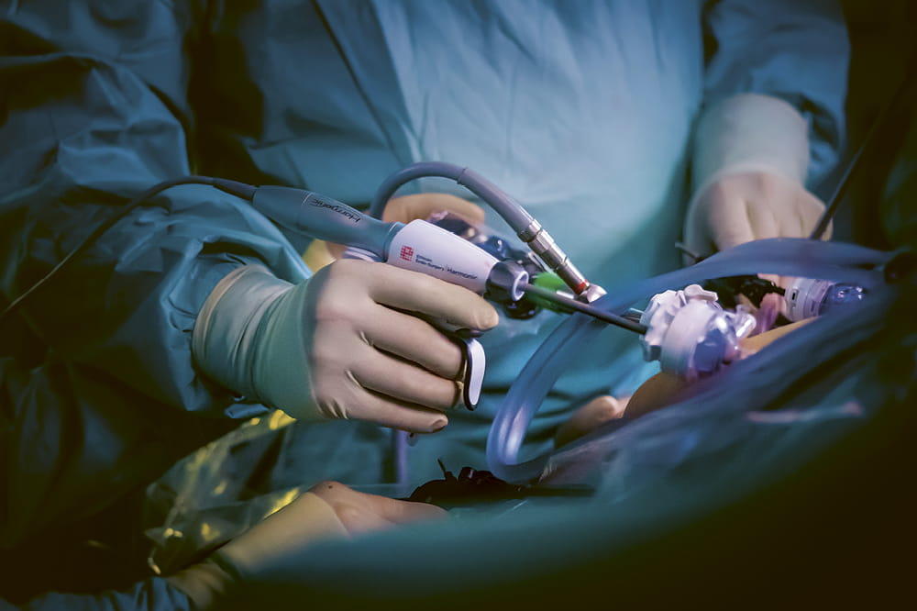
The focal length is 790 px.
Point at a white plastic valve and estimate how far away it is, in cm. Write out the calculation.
Location: (692, 331)
Endpoints: (646, 330), (750, 332)
Apparent size = √((750 - 646)² + (332 - 330)²) = 104 px
Actual size ≈ 5.2 cm
Distance from the camera = focal length · actual size / apparent size = 790 · 5.2 / 104 = 39.5 cm
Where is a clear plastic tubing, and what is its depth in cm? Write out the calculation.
Location: (627, 295)
Endpoints: (487, 438), (889, 254)
Apparent size = √((889 - 487)² + (438 - 254)²) = 442 px
Actual size ≈ 25.1 cm
Distance from the camera = focal length · actual size / apparent size = 790 · 25.1 / 442 = 44.9 cm
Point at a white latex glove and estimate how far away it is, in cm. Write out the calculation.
Location: (340, 342)
Endpoints: (194, 331), (491, 326)
Apparent size = √((491 - 194)² + (331 - 326)²) = 297 px
Actual size ≈ 17.9 cm
Distance from the camera = focal length · actual size / apparent size = 790 · 17.9 / 297 = 47.6 cm
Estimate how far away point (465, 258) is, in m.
0.43
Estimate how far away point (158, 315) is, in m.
0.51
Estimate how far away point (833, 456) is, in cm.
27.1
